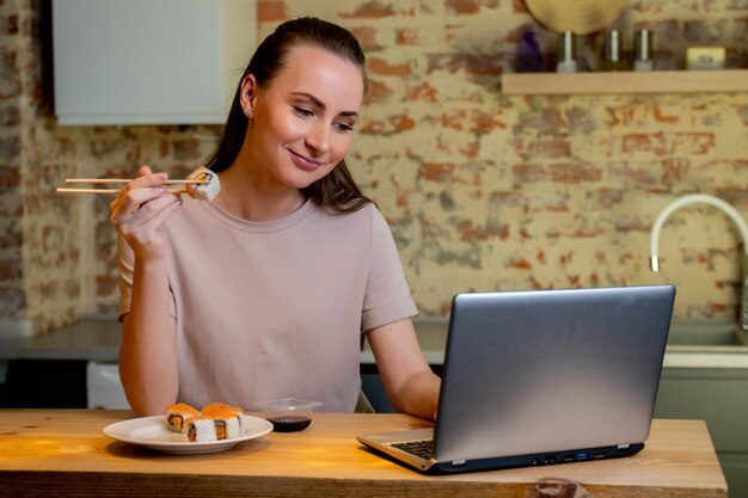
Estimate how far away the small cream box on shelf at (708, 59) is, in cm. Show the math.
Edge pixels: (685, 58), (726, 57)
True span ~ 12.7 cm
Apparent span = sqrt((726 - 685)**2 + (58 - 57)**2) = 41 px
Focal length ~ 1130 px
Distance from the camera = focal length * true span / apparent span = 1130 * 12.7 / 41 = 350.0 cm
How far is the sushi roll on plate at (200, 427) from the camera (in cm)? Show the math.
Edge pixels: (187, 430), (216, 430)
True span ~ 4.4 cm
Apparent span = 216 - 187 = 29 px
Distance from the camera = focal length * true span / apparent span = 1130 * 4.4 / 29 = 171.4 cm
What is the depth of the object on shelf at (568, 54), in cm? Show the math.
Edge pixels: (566, 30), (566, 73)
True span ~ 13.5 cm
Apparent span = 73 - 30 = 43 px
Distance from the camera = focal length * true span / apparent span = 1130 * 13.5 / 43 = 354.8 cm
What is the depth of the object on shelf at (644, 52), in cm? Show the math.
Edge pixels: (643, 28), (642, 71)
True span ~ 13.4 cm
Apparent span = sqrt((643 - 642)**2 + (71 - 28)**2) = 43 px
Distance from the camera = focal length * true span / apparent span = 1130 * 13.4 / 43 = 352.1 cm
